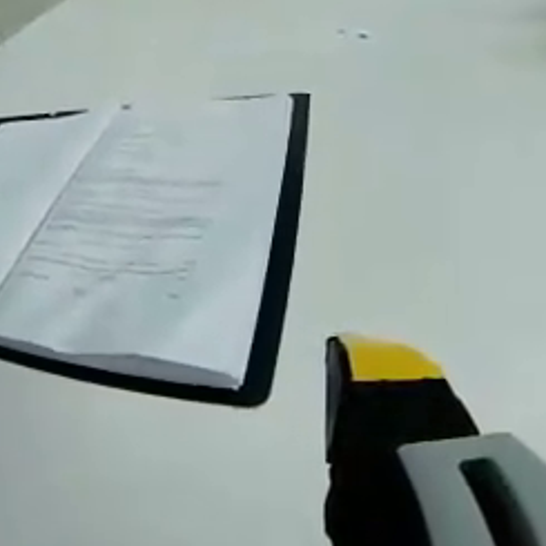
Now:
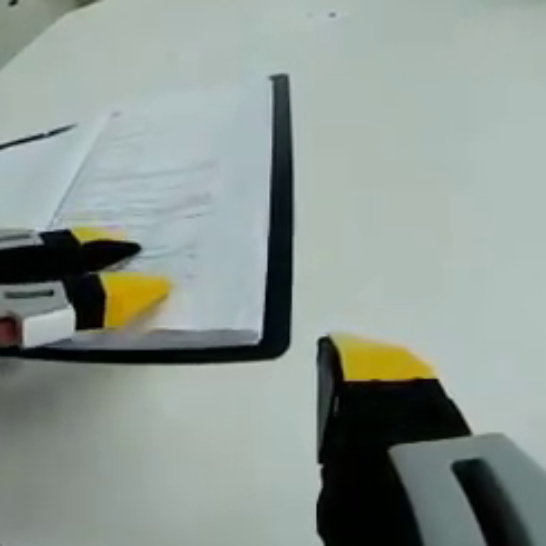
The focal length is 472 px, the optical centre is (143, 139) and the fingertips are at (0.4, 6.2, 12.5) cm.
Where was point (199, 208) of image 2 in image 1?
[199, 229]
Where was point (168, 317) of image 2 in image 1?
[153, 343]
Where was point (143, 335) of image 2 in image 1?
[127, 359]
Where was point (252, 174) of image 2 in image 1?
[258, 201]
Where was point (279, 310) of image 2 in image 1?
[265, 354]
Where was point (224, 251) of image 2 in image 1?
[218, 281]
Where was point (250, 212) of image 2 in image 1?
[250, 242]
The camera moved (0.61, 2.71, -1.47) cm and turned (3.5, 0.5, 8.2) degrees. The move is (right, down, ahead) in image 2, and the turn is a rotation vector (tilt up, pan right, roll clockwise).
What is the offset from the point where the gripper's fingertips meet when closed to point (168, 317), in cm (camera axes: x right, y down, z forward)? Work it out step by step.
In image 1: (153, 343)
Lens distortion: too large to triangulate
Depth by eye ≈ 25.4 cm
Right of the camera ≈ 1.4 cm
Down from the camera ≈ 10.1 cm
Offset = (right, down, depth) − fingertips = (1.4, 10.1, 25.4) − (0.4, 6.2, 12.5) = (1.0, 3.9, 12.9) cm
Between the fingers? no
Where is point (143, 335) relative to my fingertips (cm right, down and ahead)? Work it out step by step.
In image 1: (127, 359)
Lens distortion: too large to triangulate
Depth by eye ≈ 25.2 cm
Right of the camera ≈ 0.0 cm
Down from the camera ≈ 11.1 cm
Offset = (right, down, depth) − fingertips = (0.0, 11.1, 25.2) − (0.4, 6.2, 12.5) = (-0.4, 4.9, 12.7) cm
Between the fingers? no
